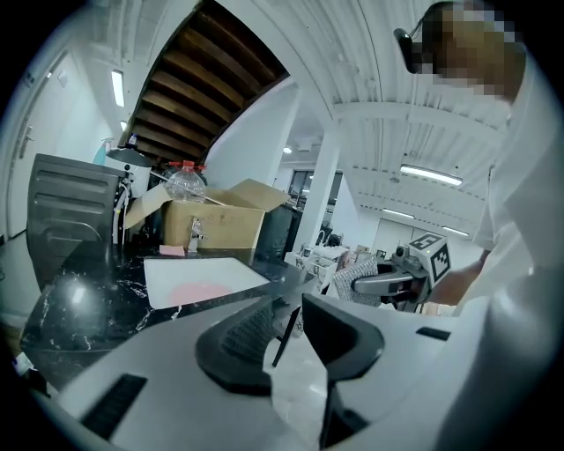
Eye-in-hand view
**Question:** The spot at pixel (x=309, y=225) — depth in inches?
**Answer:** 72.3

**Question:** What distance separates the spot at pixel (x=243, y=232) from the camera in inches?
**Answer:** 33.3

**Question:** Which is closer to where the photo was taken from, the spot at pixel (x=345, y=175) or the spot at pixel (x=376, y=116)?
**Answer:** spot at pixel (x=376, y=116)

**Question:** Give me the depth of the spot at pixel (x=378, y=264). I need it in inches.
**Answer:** 9.2

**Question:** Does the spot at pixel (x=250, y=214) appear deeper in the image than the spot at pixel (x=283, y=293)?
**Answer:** yes

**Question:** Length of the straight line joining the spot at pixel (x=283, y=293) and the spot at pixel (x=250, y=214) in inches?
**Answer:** 21.0

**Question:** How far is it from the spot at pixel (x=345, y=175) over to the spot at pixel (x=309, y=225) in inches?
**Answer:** 93.9

